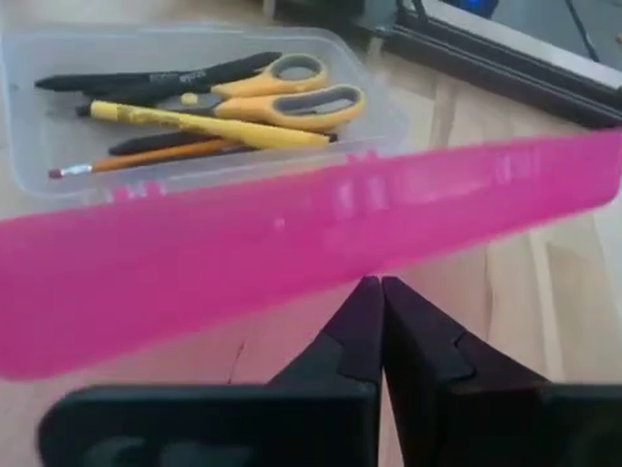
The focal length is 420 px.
The approach-axis offset between the TCP and the pencil @ (92, 169) is 0.127 meters.
The gripper's vertical error to the pencil @ (92, 169), expressed in its own frame, is 0.007 meters up.
The left/right displacement of the pencil @ (92, 169) relative to the tool tip is 0.147 meters to the left.
